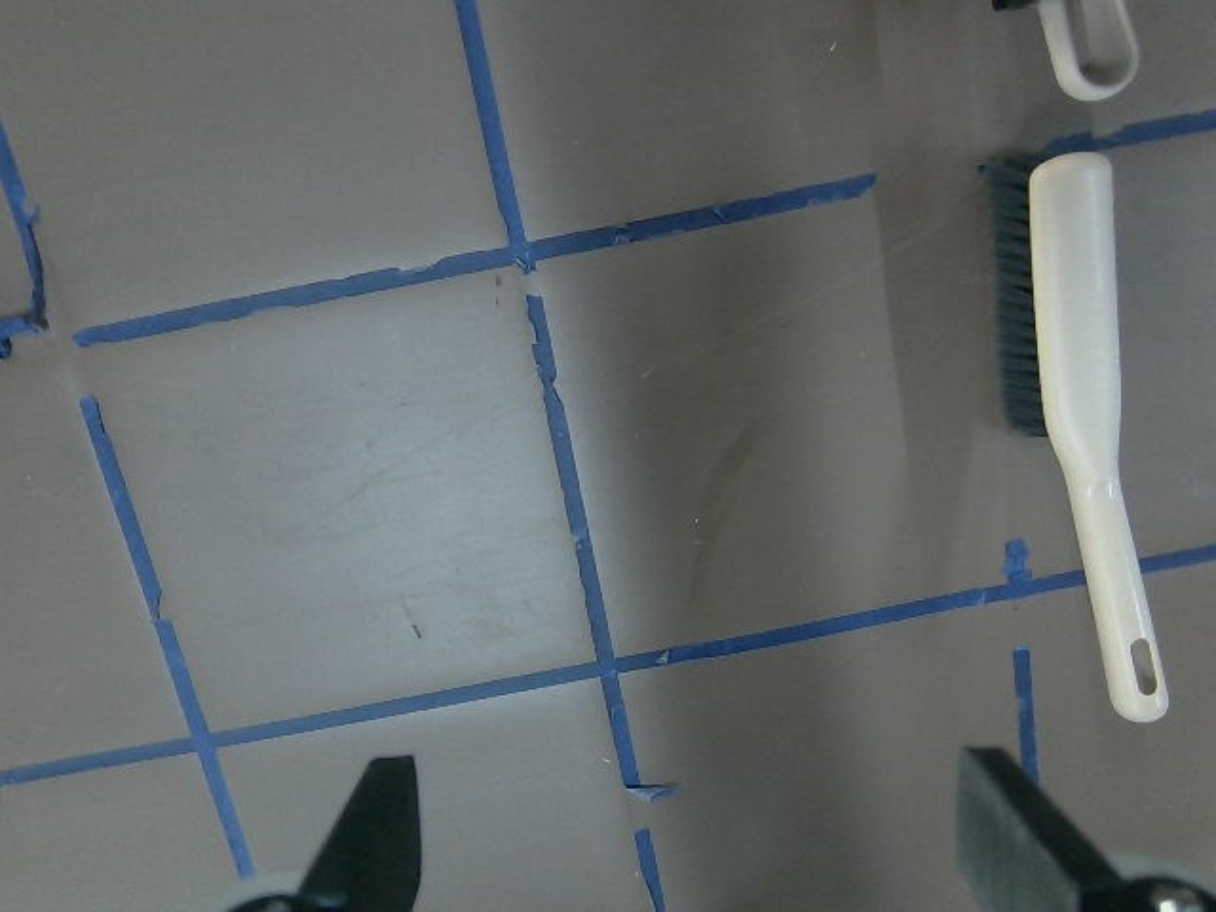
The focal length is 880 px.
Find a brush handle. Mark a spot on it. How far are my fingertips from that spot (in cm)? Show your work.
Where the fingertips would meet: at (681, 774), depth ≈ 16.0 cm
Brush handle: at (1070, 185), depth ≈ 40.8 cm
Forward = object depth - fingertip depth = 40.8 - 16.0 = 24.8 cm
Right of the fingertips ≈ 19.9 cm
Down from the fingertips ≈ -18.4 cm
Total distance = √(forward² + right² + down²) = √(24.8² + 19.9² + (-18.4)²) = 36.7 cm
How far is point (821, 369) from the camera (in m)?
0.474
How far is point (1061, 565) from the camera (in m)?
0.507
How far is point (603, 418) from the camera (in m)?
0.478
